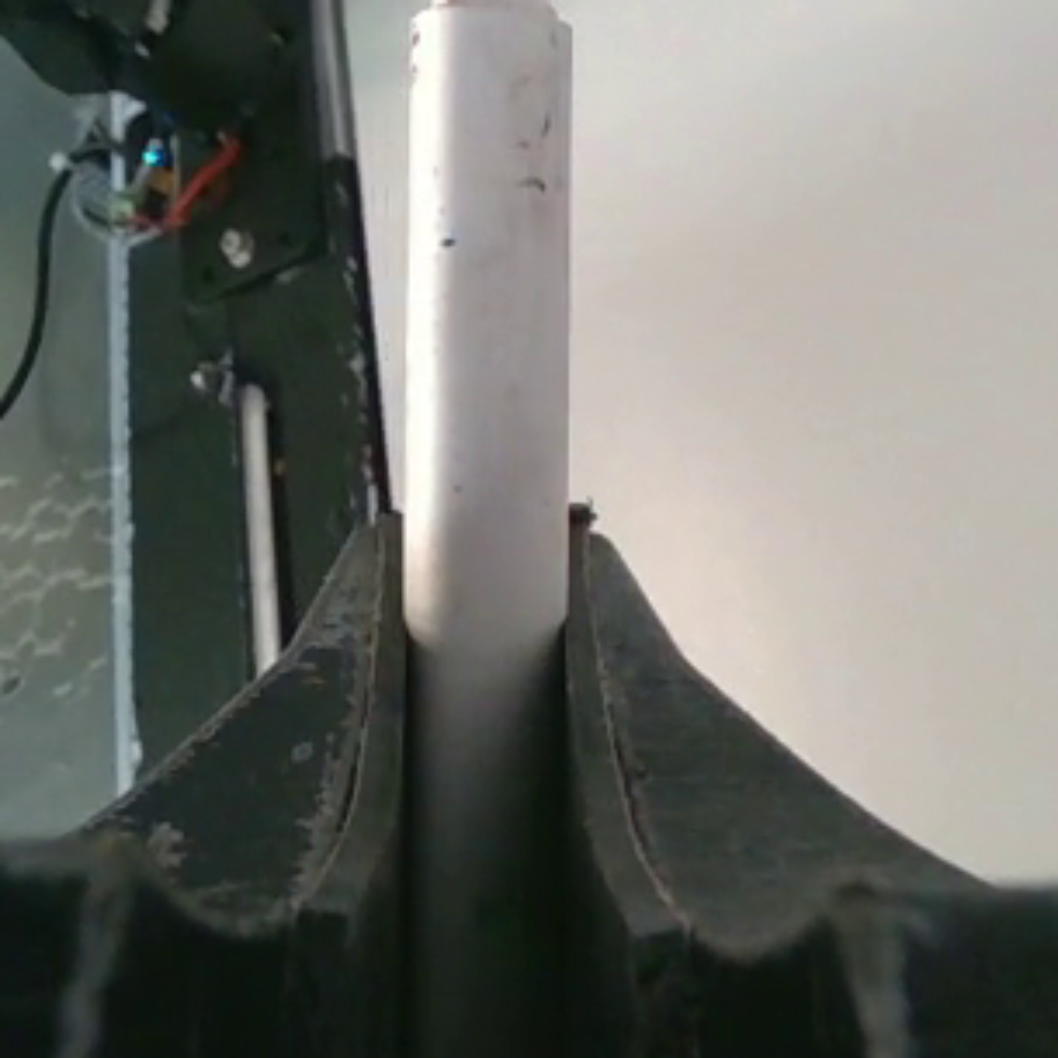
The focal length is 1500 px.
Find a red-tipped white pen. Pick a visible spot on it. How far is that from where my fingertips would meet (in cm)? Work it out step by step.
Where the fingertips would meet: at (492, 559), depth ≈ 14.9 cm
Red-tipped white pen: at (490, 32), depth ≈ 10.9 cm
Ahead = object depth - fingertip depth = 10.9 - 14.9 = -4.0 cm
Right of the fingertips ≈ 0.0 cm
Down from the fingertips ≈ -4.3 cm
Distance = sqrt(ahead^2 + right^2 + down^2) = sqrt((-4.0)^2 + 0.0^2 + (-4.3)^2) = 5.9 cm
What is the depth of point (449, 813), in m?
0.104
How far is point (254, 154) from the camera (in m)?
0.614
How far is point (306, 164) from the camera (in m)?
0.595
